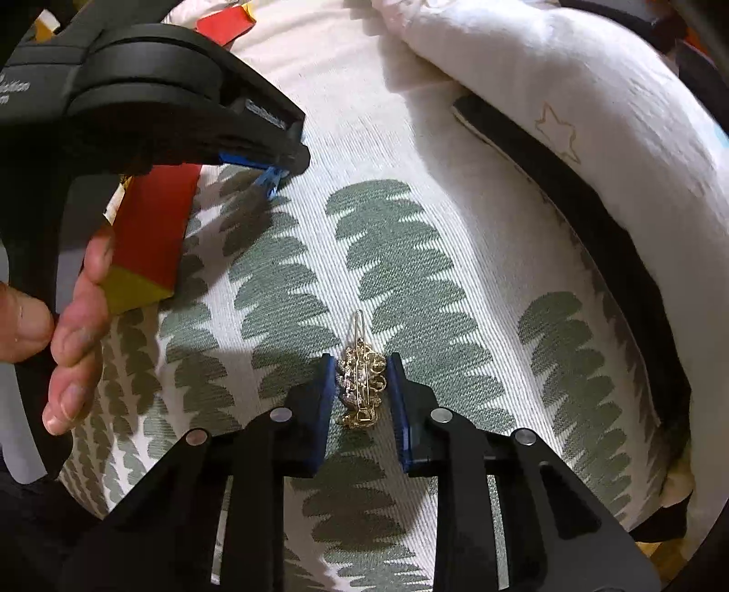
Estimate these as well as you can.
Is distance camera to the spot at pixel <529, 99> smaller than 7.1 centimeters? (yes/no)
No
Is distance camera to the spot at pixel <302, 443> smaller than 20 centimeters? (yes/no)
Yes
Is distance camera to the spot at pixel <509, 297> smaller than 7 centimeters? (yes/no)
No
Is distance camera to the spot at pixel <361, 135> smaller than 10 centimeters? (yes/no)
No
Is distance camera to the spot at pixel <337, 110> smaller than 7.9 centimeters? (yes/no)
No
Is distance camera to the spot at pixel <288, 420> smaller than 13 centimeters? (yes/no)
Yes
